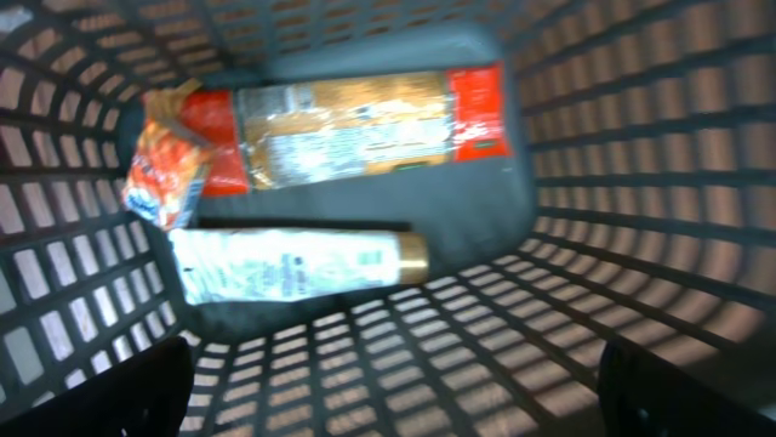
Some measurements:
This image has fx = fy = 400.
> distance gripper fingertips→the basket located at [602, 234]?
29.0 cm
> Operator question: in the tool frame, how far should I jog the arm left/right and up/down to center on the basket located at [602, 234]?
right: 17.5 cm, down: 8.2 cm
